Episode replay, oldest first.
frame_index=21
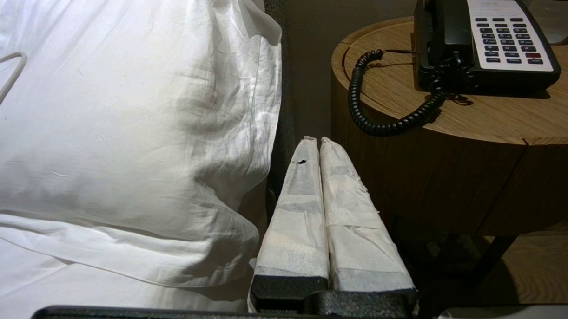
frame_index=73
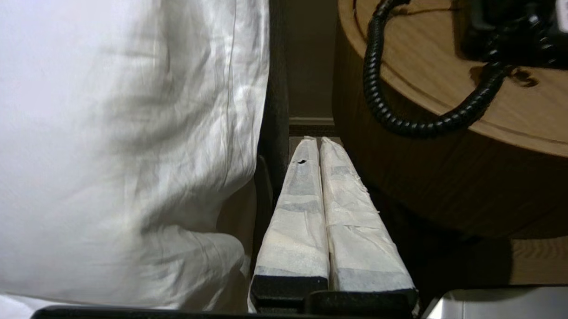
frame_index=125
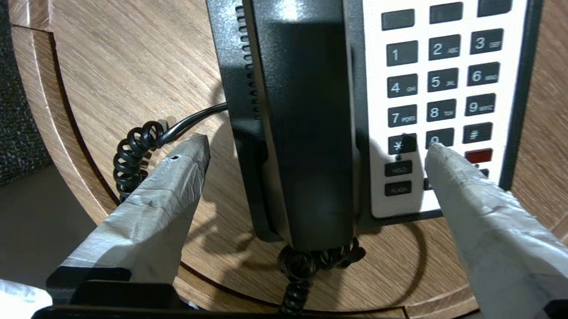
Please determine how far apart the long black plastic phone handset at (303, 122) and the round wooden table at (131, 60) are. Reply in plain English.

The Euclidean distance from the long black plastic phone handset at (303, 122) to the round wooden table at (131, 60) measures 5.2 inches.

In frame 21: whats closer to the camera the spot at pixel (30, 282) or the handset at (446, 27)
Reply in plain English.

Checking the spot at pixel (30, 282) against the handset at (446, 27), the one with less depth is the spot at pixel (30, 282).

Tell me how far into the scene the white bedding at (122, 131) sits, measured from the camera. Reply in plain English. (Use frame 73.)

The white bedding at (122, 131) sits 7.7 inches from the camera.

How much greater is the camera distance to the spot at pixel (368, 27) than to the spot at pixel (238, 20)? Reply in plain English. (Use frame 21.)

How much farther the spot at pixel (368, 27) is than the spot at pixel (238, 20) from the camera: 5.9 inches.

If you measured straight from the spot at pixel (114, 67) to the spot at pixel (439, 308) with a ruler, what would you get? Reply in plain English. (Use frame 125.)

A straight line from the spot at pixel (114, 67) to the spot at pixel (439, 308) would be 11.1 inches long.

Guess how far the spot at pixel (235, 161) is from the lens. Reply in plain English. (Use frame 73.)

Along the camera's viewing axis, the spot at pixel (235, 161) is 10.8 inches out.

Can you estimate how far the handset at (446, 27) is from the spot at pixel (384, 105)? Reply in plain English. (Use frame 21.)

The distance of the spot at pixel (384, 105) from the handset at (446, 27) is about 5.1 inches.

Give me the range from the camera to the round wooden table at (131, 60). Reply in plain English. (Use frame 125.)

The photo places the round wooden table at (131, 60) at a depth of 7.7 inches.

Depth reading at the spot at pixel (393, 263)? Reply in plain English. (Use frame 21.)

The depth at the spot at pixel (393, 263) is 2.9 inches.

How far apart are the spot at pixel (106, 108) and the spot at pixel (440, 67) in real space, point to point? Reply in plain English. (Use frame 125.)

Between the spot at pixel (106, 108) and the spot at pixel (440, 67), the distance is 8.0 inches.

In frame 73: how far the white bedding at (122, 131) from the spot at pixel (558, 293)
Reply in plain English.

In the real scene, the white bedding at (122, 131) and the spot at pixel (558, 293) are separated by 25.1 inches, point to point.

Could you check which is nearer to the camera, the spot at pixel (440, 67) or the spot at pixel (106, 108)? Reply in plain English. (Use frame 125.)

In the comparison between the spot at pixel (440, 67) and the spot at pixel (106, 108), the closer to the camera is the spot at pixel (440, 67).

